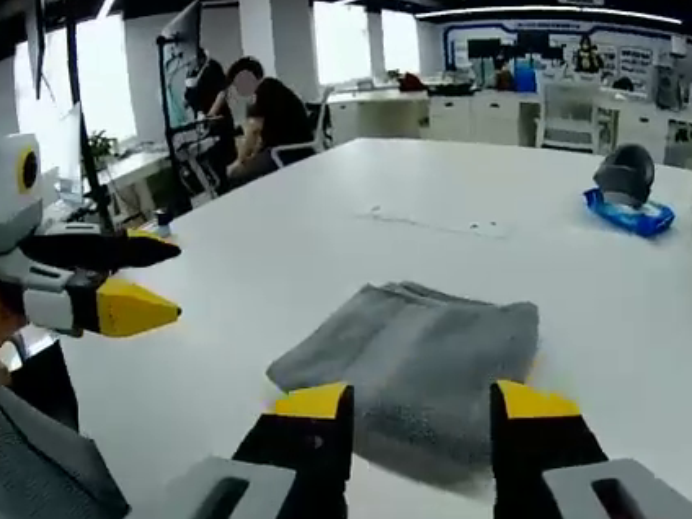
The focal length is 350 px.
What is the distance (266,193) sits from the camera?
86.6 cm

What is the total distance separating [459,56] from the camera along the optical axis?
5829mm

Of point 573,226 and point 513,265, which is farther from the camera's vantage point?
point 573,226

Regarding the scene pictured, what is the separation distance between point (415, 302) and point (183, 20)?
211.9cm

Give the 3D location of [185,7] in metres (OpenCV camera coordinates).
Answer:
(-2.838, -3.870, 4.019)

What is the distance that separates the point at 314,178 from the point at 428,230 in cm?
46.6

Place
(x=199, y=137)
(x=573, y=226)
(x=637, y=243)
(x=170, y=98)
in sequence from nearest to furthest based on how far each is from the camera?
1. (x=637, y=243)
2. (x=573, y=226)
3. (x=170, y=98)
4. (x=199, y=137)

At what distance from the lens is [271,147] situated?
224.1 cm

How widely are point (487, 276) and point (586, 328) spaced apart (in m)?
0.147

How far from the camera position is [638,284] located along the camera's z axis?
0.318 meters

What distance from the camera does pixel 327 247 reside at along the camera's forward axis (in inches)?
21.61

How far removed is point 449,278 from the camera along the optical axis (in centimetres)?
42.1

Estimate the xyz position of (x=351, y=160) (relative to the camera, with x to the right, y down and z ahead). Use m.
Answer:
(0.013, -0.301, 1.028)

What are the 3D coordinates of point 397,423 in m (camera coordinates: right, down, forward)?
(0.033, 0.122, 0.234)

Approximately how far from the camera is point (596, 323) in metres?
0.292

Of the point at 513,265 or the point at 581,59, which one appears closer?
the point at 513,265

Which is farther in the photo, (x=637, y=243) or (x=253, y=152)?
(x=253, y=152)

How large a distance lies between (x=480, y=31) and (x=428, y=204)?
22.937 ft

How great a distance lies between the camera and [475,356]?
0.257 meters

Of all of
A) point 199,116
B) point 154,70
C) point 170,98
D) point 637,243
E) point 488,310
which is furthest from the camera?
point 154,70

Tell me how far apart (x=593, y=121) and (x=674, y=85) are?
4.067 ft

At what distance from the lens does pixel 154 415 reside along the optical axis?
29.6cm

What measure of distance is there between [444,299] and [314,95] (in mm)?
5208
